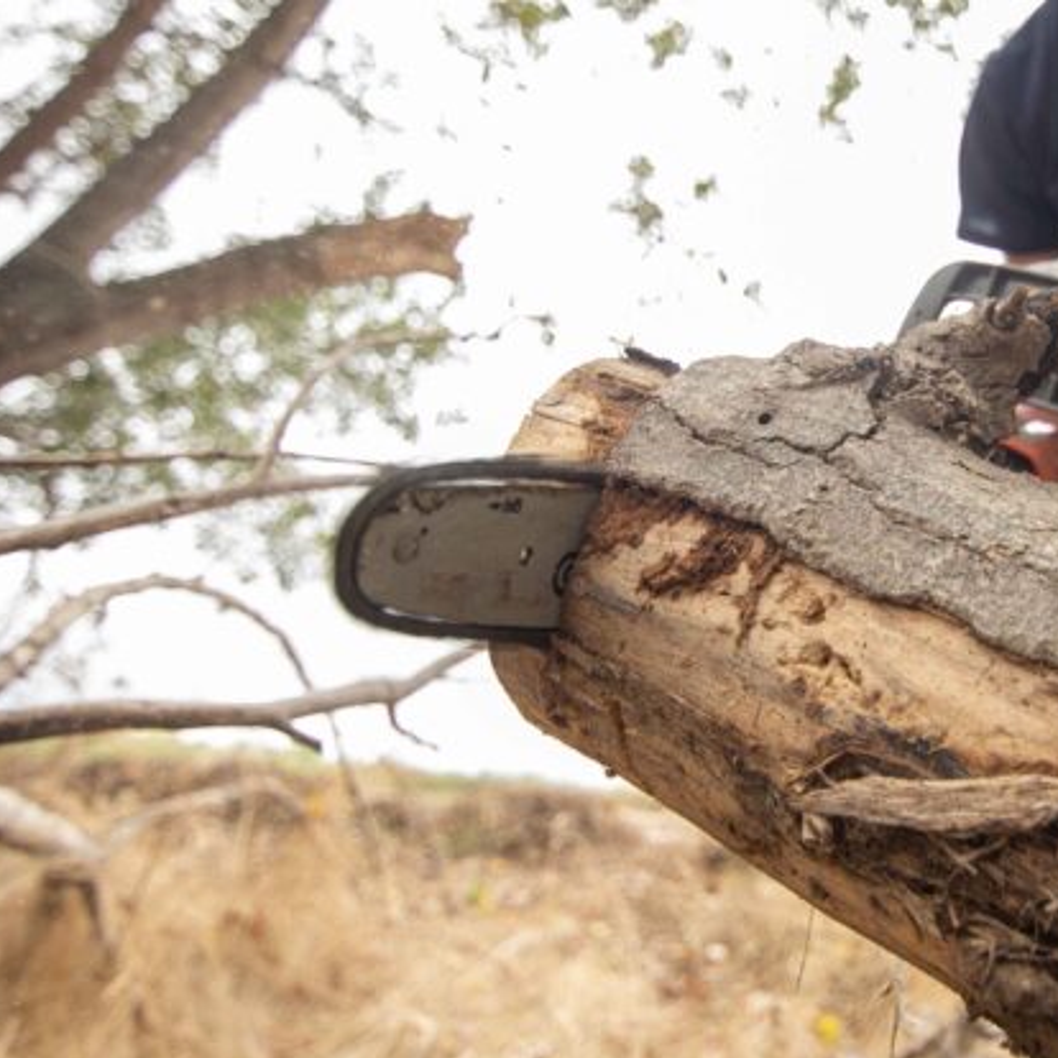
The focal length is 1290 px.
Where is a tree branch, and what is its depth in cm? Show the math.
Location: (279, 272)
Edge pixels: (100, 318), (468, 226)
Span in the image = √((468 − 100)² + (318 − 226)²) = 379 px
Physical span ≈ 75.1 cm
Distance from the camera = focal length × physical span ÷ span in the image = 1290 × 75.1 ÷ 379 = 255.6 cm
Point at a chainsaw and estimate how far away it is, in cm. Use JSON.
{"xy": [548, 507], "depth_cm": 98.7}
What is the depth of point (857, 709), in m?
0.861
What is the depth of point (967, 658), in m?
0.844
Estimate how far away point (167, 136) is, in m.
2.521
